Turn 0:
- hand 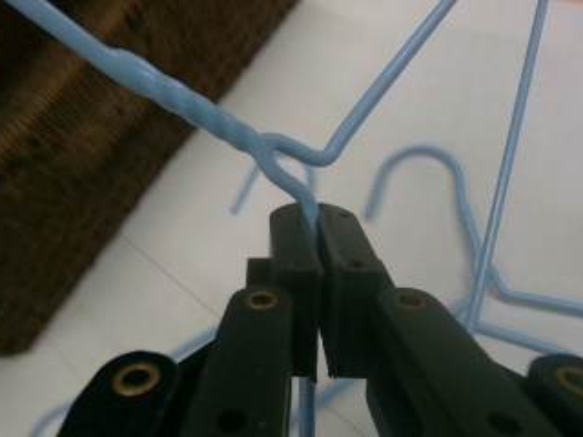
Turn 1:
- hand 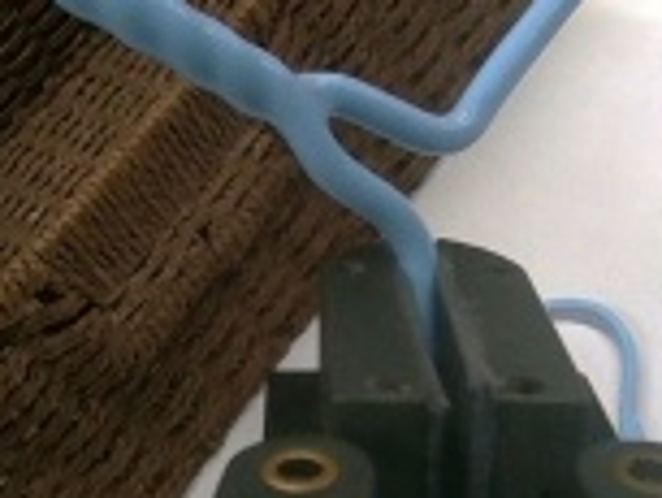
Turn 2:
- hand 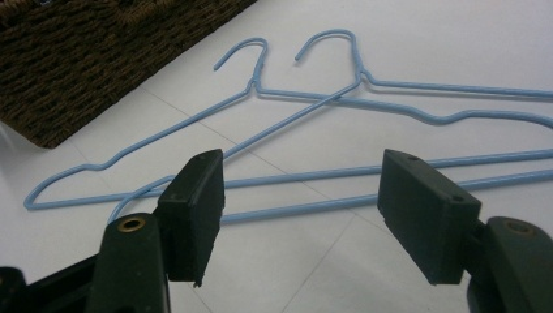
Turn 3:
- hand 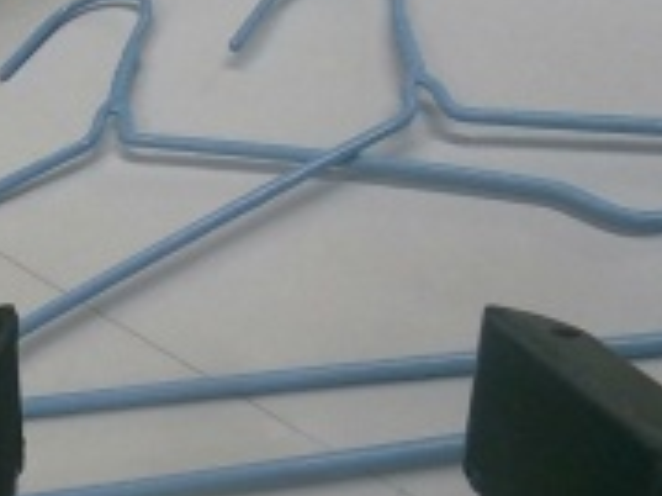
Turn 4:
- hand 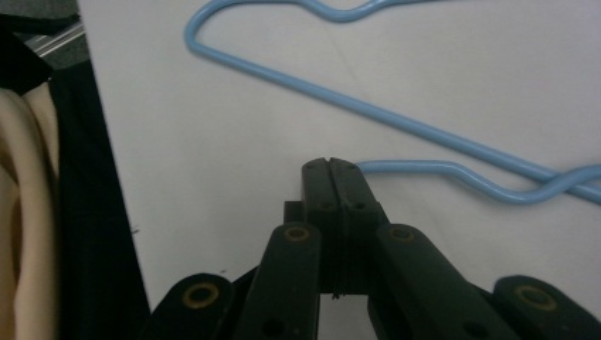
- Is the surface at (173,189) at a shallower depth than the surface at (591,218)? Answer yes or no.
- No
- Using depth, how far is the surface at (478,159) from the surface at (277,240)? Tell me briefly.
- Approximately 3.2 inches.
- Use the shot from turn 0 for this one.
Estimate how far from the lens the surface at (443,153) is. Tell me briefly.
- Maybe 9.8 inches.
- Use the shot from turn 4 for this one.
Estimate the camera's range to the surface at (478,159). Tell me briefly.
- Roughly 4.2 inches from the viewpoint.
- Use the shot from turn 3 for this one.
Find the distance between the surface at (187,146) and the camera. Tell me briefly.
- Around 9.8 inches.
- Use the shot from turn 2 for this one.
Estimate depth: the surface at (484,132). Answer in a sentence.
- Its depth is about 7.1 inches.
